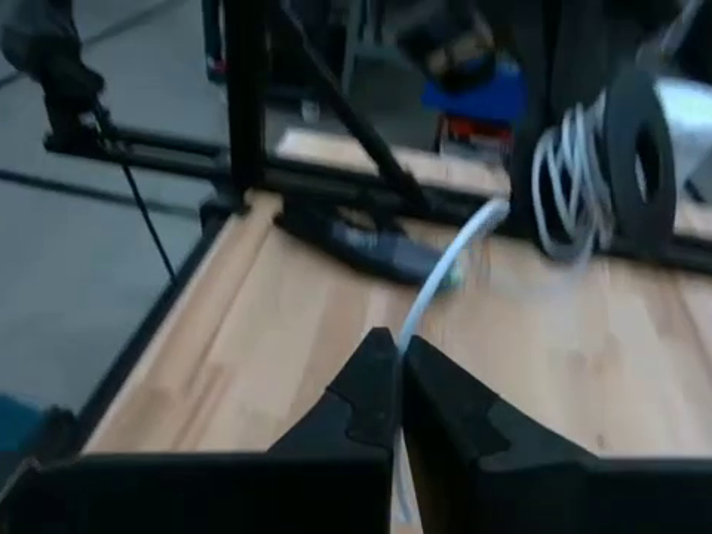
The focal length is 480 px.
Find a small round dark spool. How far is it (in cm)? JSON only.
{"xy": [635, 120], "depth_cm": 16.0}
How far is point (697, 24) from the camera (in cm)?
361.8
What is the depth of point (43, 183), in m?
1.833
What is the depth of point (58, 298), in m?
1.434
